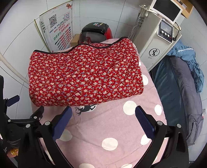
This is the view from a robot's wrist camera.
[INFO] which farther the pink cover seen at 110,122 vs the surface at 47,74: pink cover seen at 110,122
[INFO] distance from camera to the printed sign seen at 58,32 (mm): 597
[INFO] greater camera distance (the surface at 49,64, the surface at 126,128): surface at 126,128
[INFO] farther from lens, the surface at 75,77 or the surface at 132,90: surface at 132,90
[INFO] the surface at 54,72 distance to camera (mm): 244
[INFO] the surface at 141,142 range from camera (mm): 276
